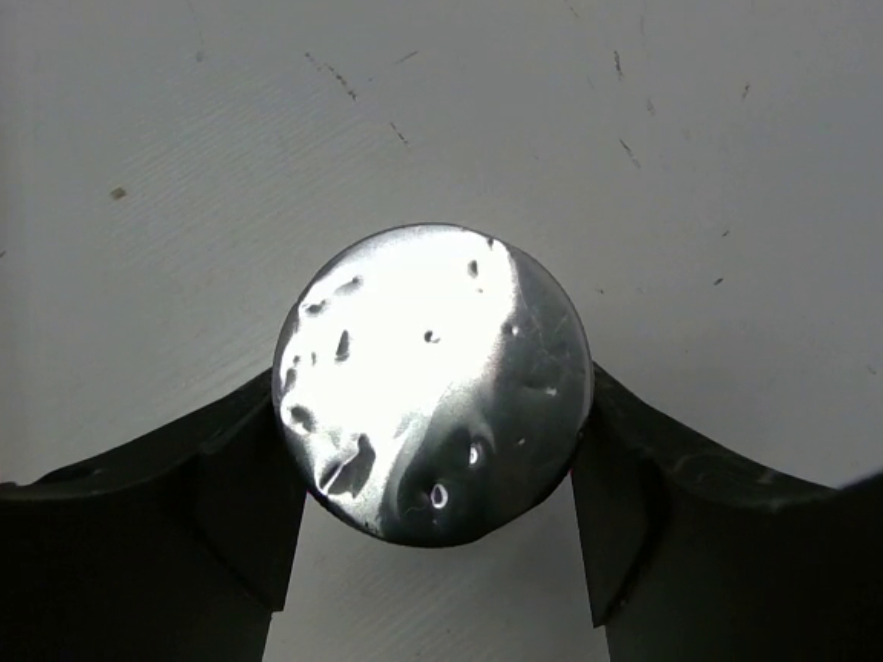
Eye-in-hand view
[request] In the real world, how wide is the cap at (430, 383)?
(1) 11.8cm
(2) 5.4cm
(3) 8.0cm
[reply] 2
